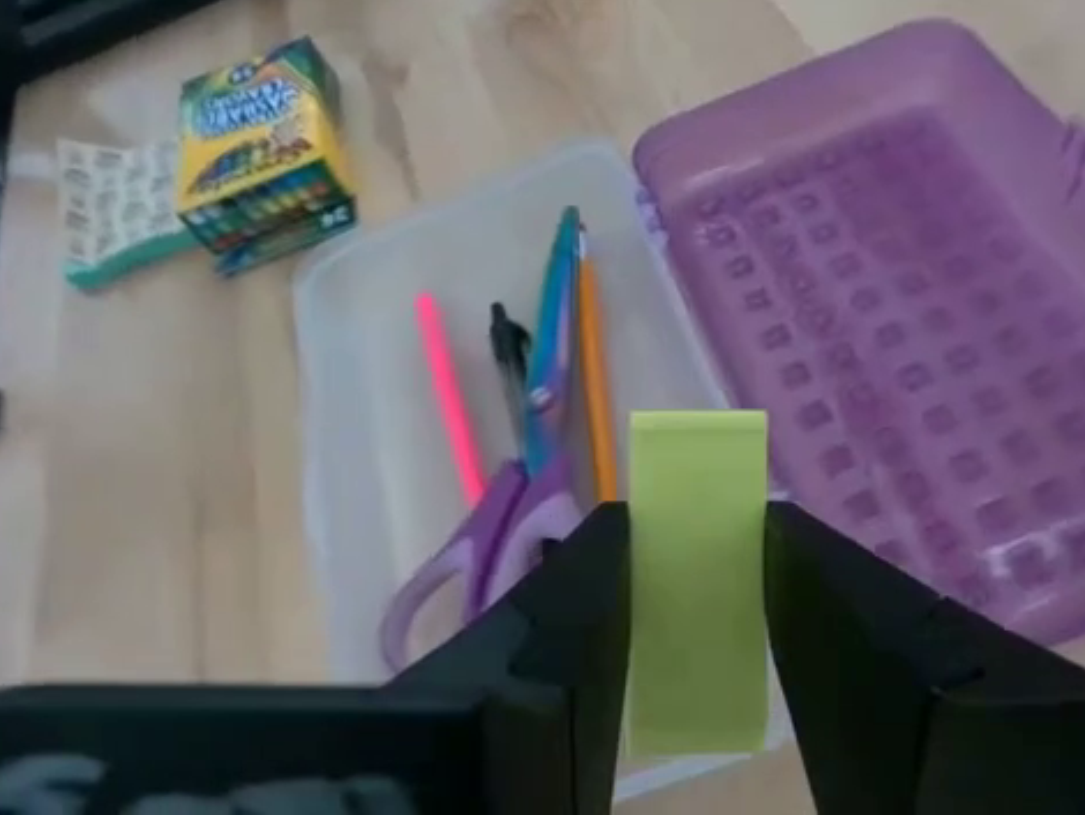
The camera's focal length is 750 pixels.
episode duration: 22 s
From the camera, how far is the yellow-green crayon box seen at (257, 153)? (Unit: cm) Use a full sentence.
The yellow-green crayon box seen at (257, 153) appears at a camera distance of 34.2 centimeters.
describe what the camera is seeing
A gripper holds a yellow-green block over a wooden table with a clear tray of scissors and writing tools, a purple basket, a crayon box and a pale patterned pack.
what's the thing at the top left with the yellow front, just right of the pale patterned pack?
a box of crayons
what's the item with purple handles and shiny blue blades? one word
Scissors
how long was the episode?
The episode was 22 s long.
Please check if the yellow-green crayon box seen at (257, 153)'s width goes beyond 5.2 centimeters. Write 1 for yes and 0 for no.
1
